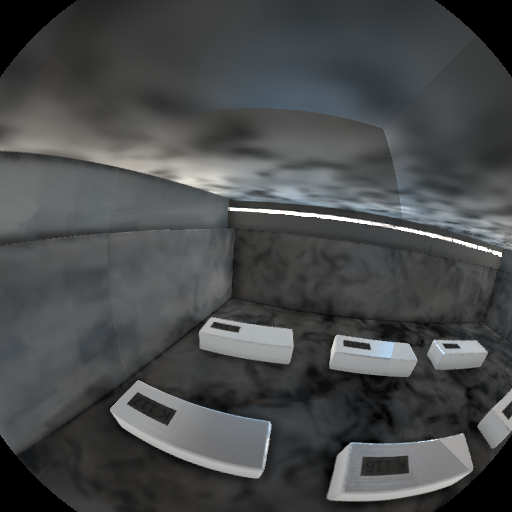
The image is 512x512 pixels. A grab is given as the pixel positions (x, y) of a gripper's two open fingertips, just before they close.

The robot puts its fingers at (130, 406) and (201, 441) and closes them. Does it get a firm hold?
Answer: No

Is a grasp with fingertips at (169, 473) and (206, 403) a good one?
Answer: Yes

